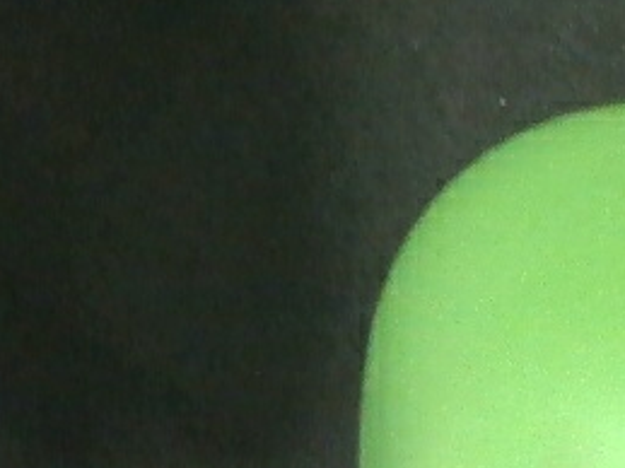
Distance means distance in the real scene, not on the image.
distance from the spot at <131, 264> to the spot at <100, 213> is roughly 0.010 meters
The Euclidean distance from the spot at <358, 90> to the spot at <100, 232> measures 0.050 meters.
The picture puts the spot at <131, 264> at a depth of 0.251 meters.
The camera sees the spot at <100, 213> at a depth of 0.251 meters.
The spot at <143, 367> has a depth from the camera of 0.252 meters.
